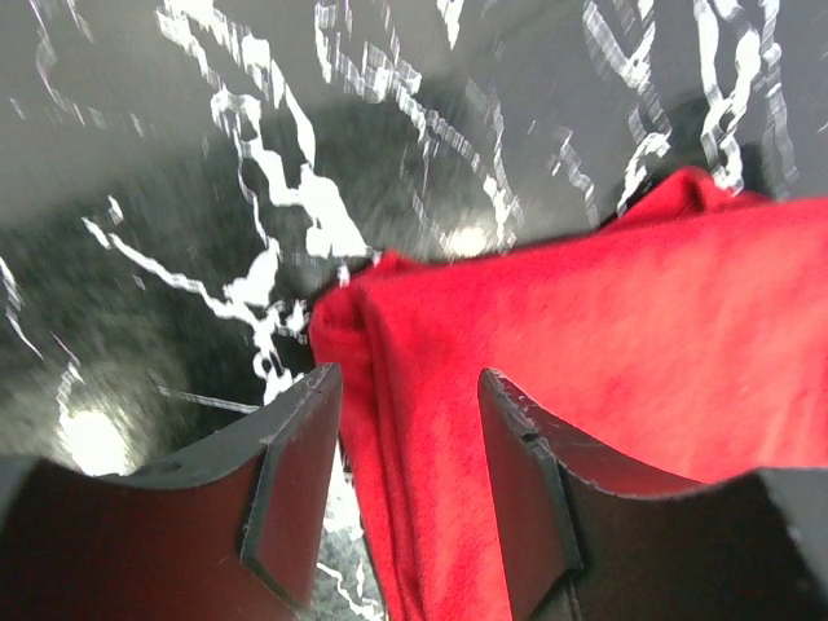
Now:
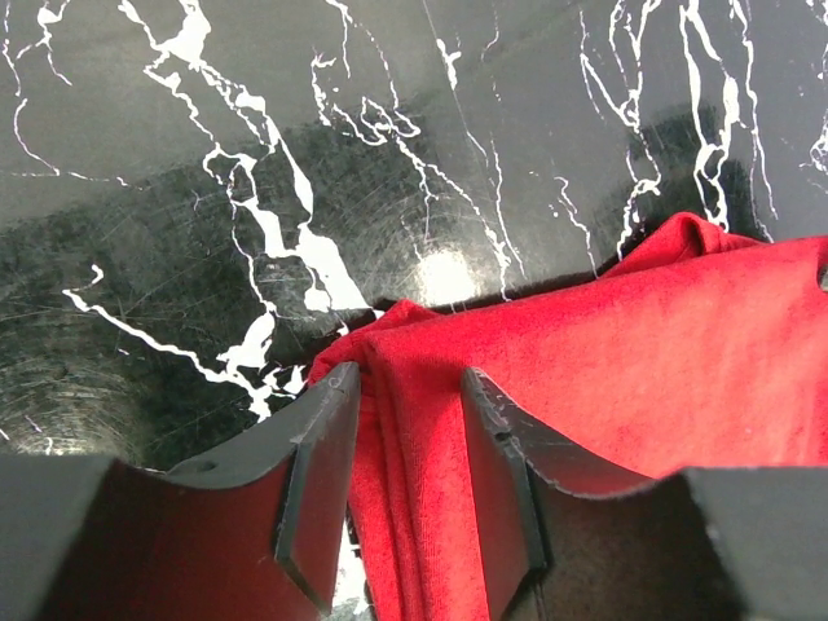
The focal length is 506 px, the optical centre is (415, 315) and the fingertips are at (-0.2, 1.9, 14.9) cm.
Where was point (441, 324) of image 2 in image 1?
[434, 275]
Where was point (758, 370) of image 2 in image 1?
[759, 330]
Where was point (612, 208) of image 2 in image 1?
[615, 162]
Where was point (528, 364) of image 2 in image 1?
[516, 315]
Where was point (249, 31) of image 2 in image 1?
out of view
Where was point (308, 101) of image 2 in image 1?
[311, 46]
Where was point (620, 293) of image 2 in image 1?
[613, 247]
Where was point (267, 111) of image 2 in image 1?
[271, 55]
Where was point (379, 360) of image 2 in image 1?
[371, 311]
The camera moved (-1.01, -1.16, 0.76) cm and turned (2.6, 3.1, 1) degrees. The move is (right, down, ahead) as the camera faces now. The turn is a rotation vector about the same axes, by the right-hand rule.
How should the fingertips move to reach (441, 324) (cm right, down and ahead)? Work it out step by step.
Match in image 1: (434, 275)
Lens distortion: small
Corrected for the turn = (434, 275) rotated by (-2.6, -3.1, -1) degrees = (406, 298)
Shift in x = 406 − 441 = -35 px
Pixels from centre = 406 − 415 = -9 px
Depth = (focal length × move right − pixels from centre × move ahead) ÷ shift = (506 × (-1.01) − (-9) × 0.76) ÷ (-35) = (-511.06 − (-6.84)) ÷ (-35) = -504.22 ÷ (-35) = 14.4 cm
Right of the camera = (x − centre x) × depth ÷ focal length = (441 − 415) × 14.4 ÷ 506 = 0.7 cm
Down from the camera = (y − centre y) × depth ÷ focal length = (324 − 315) × 14.4 ÷ 506 = 0.3 cm
From the fingertips = (right, down, depth) − fingertips = (0.7, 0.3, 14.4) − (-0.2, 1.9, 14.9) = (0.9, -1.6, -0.5) cm
Between the fingers? maybe
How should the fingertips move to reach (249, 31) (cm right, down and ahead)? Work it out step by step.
Match in image 1: out of view, so can't triangulate
Depth ≈ 14.1 cm
Right of the camera = (x − centre x) × depth ÷ focal length = (249 − 415) × 14.1 ÷ 506 = -4.6 cm
Down from the camera = (y − centre y) × depth ÷ focal length = (31 − 315) × 14.1 ÷ 506 = -7.9 cm
From the fingertips = (right, down, depth) − fingertips = (-4.6, -7.9, 14.1) − (-0.2, 1.9, 14.9) = (-4.4, -9.8, -0.8) cm
Between the fingers? no
